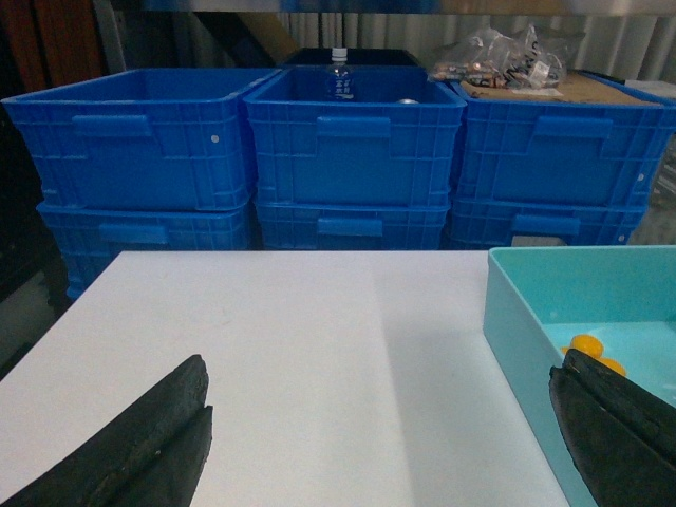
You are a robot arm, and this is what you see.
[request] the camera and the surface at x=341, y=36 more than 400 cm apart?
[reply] no
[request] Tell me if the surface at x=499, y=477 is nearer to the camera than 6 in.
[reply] no
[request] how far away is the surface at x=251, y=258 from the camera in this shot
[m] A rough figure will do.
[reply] 0.63 m
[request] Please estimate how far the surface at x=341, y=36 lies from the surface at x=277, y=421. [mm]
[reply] 1935 mm
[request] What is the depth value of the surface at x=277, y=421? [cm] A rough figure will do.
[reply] 39 cm
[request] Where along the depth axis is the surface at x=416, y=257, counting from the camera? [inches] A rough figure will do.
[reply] 25 in
